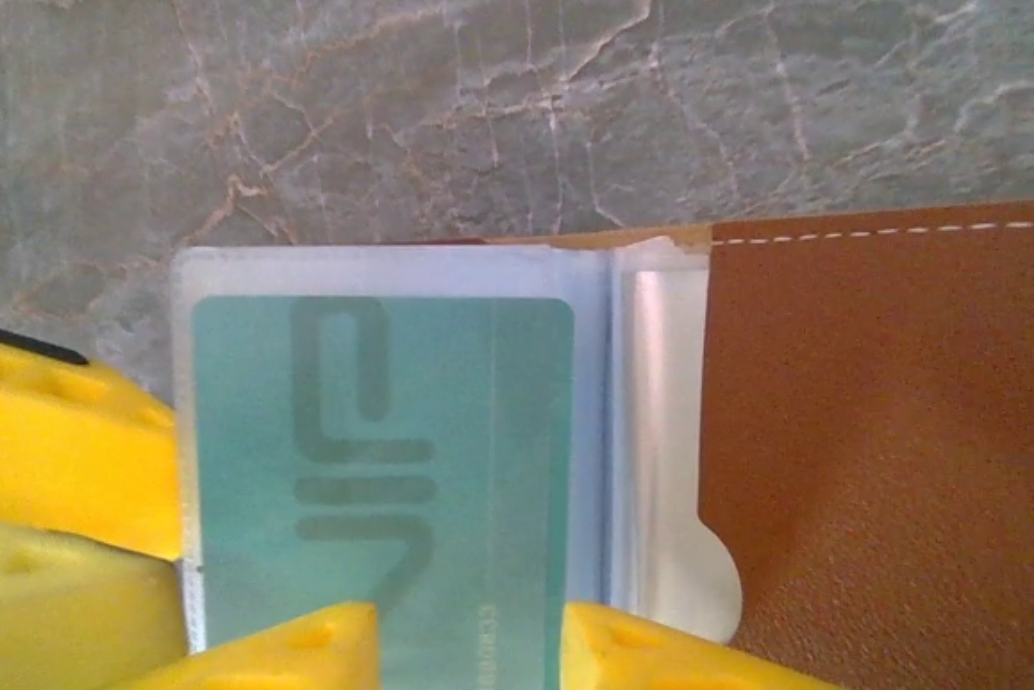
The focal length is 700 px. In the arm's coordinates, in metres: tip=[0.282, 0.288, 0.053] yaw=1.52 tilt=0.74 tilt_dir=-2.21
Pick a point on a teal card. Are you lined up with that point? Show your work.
Teal card: pixel (381, 504)
Going straight down, the gripper lands at: (520, 607)
Offset right in the picture ~ -0.016 m
Offset up in the picture ~ 0.015 m
Picture right, in the arm's axes = (cos(yaw), sin(yaw)) = (cos(1.52), sin(1.52)) = (0.051, 0.999)
Picture up, in the arm's axes = (-sin(yaw), cos(yaw)) = (-0.999, 0.051)
Move = offset right * picture right + offset up * picture up = -0.016 * (0.051, 0.999) + 0.015 * (-0.999, 0.051) = (-0.016, -0.015) m
Target = tip + move = (0.282, 0.288) + (-0.016, -0.015) = (0.266, 0.273) m
Length of the move = sqrt((-0.016)**2 + (-0.015)**2) = 0.022 m
Lined up (within 0.02 m)? 0.022 >= 0.02, so no
